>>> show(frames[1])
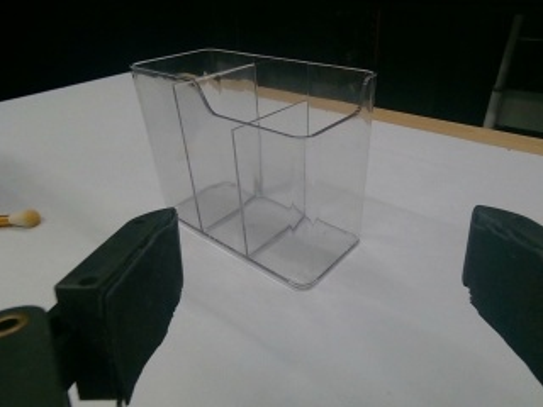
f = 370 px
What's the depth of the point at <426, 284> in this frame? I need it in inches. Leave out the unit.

7.5

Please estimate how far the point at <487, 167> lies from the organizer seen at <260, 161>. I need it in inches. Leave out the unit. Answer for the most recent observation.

9.0

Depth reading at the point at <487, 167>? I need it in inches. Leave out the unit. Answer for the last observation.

11.8

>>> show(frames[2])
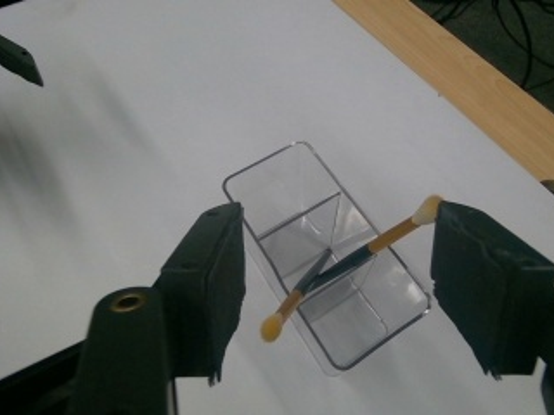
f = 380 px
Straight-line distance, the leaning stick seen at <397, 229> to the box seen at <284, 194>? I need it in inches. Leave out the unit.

4.1

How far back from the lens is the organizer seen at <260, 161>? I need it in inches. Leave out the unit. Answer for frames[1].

6.6

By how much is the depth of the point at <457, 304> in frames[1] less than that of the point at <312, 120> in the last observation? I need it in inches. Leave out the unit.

7.6

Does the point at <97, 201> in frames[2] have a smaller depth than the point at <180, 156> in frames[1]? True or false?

False

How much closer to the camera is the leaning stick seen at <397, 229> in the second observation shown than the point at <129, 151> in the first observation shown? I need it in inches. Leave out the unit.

6.6

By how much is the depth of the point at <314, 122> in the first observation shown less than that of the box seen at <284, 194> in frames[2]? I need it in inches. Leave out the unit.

2.5

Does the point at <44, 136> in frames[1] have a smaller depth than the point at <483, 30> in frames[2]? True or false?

True

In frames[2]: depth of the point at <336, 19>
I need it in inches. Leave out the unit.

17.2

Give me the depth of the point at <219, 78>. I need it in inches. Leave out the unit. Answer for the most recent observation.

15.9

